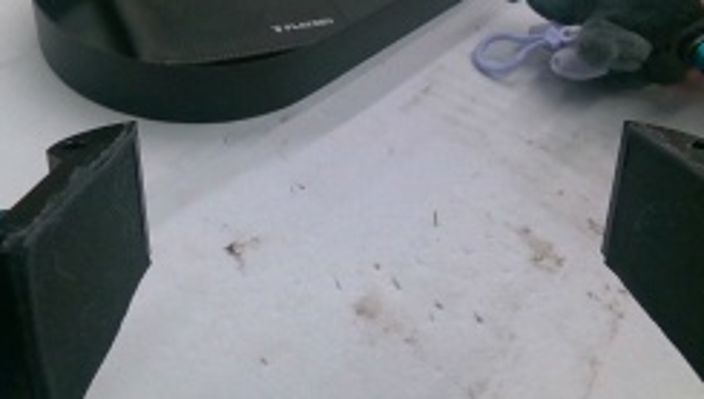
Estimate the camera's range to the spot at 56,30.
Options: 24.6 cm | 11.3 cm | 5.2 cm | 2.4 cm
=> 24.6 cm
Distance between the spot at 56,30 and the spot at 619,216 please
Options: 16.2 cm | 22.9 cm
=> 22.9 cm
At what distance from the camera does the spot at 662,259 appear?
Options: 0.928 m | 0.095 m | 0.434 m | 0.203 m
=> 0.095 m
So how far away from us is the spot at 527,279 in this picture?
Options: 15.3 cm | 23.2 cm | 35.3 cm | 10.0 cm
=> 23.2 cm
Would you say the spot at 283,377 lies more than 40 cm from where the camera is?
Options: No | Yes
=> No
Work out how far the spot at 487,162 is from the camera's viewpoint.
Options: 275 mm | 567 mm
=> 275 mm
